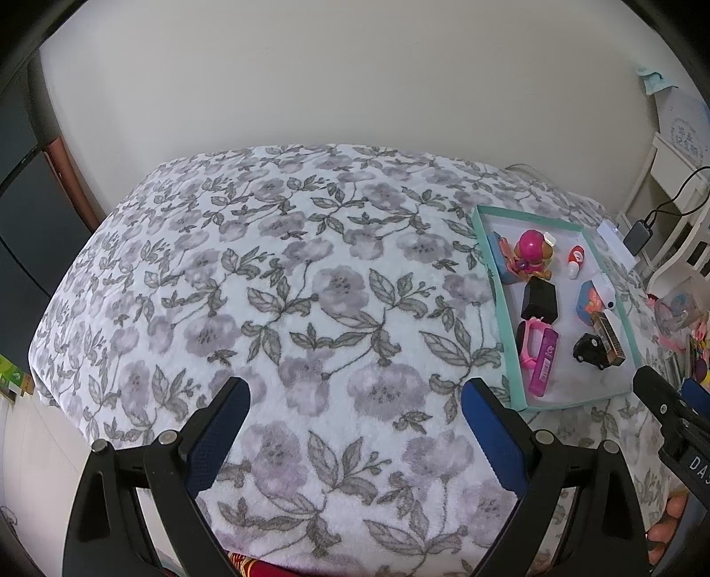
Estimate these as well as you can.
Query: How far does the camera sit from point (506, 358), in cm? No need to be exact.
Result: about 26 centimetres
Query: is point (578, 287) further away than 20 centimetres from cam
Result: yes
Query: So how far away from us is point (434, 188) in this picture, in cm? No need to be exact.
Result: about 42 centimetres
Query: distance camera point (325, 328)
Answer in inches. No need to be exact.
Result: about 11 inches
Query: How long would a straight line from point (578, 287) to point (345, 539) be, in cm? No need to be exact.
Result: about 43 centimetres
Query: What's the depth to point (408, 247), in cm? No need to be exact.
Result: about 35 centimetres
